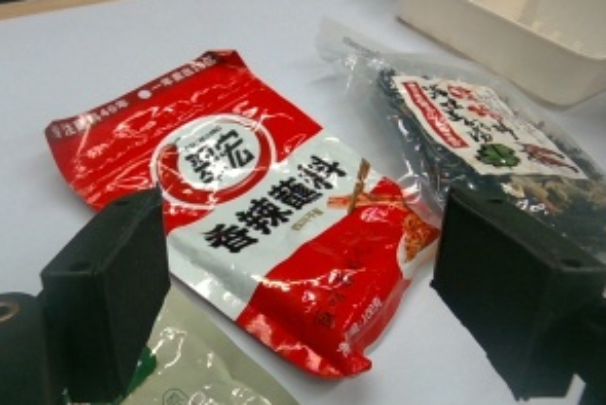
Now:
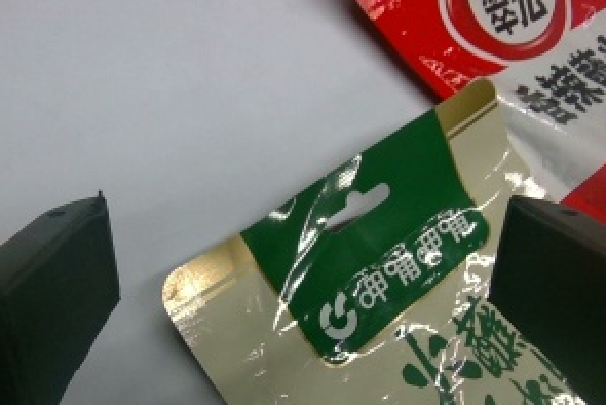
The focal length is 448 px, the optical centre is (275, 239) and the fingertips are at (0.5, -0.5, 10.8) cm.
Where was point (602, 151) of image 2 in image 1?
[268, 264]
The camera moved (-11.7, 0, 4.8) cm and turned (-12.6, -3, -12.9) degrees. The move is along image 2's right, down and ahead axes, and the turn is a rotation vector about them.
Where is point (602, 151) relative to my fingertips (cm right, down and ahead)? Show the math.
In image 1: (268, 264)
Lens distortion: small
Without the rotation = (268, 264) rotated by (12.6, 3, 12.9) degrees = (297, 166)
Parallax in x = 297 - 602 = -305 px
Pixels from centre = 297 - 275 = 22 px
Depth = (focal length · move right - pixels from centre · move ahead) / parallax = (448 · (-11.7) - 22 · 4.8) / (-305) = (-5241.6 - 105.6) / (-305) = -5347.2 / (-305) = 17.5 cm
Right of the camera ≈ 13.0 cm
Down from the camera ≈ -3.5 cm
From the fingertips = (right, down, depth) - fingertips = (13.0, -3.5, 17.5) - (0.5, -0.5, 10.8) = (12.5, -3.0, 6.7) cm
Between the fingers? no
